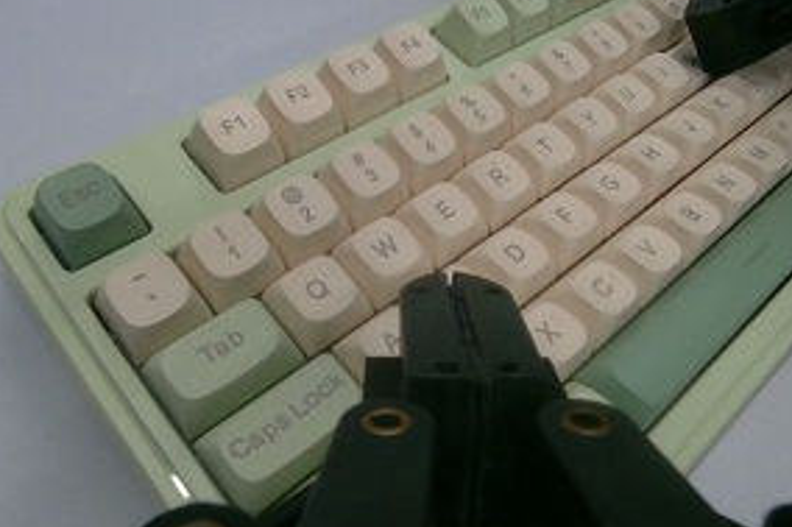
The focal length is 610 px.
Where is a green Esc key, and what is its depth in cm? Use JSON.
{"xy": [90, 221], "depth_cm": 12.5}
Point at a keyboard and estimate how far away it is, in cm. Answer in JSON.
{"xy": [514, 143], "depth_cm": 16.1}
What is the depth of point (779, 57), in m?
0.198
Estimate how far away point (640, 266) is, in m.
0.143
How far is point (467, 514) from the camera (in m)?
0.075
